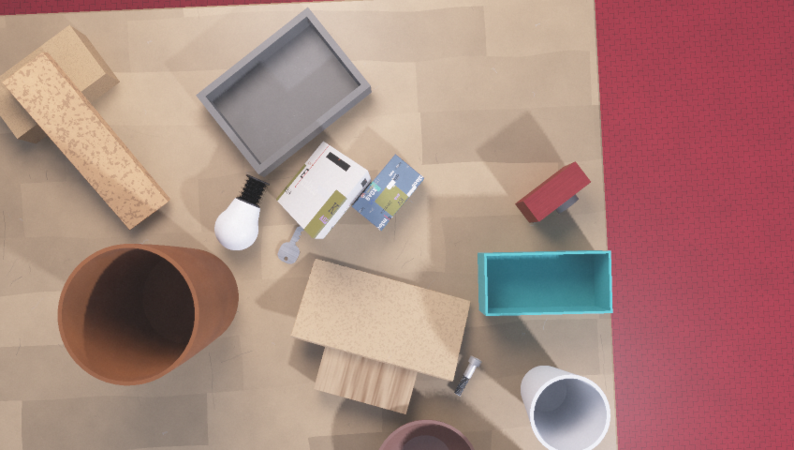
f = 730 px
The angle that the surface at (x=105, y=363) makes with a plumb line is 1 degree.
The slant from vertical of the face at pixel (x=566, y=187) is 90 degrees.
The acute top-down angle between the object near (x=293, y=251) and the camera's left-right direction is 64 degrees.
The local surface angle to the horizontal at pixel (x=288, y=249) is 0 degrees.
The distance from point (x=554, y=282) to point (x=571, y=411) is 0.125 m.
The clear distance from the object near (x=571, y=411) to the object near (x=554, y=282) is 0.051 m.
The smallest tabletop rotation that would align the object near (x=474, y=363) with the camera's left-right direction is 61 degrees.
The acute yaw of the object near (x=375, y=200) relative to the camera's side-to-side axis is 50 degrees.
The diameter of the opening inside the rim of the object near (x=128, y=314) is 0.103 m.
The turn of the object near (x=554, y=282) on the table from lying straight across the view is 1 degree.
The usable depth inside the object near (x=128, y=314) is 0.165 m.
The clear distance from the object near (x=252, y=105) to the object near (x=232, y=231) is 0.004 m.
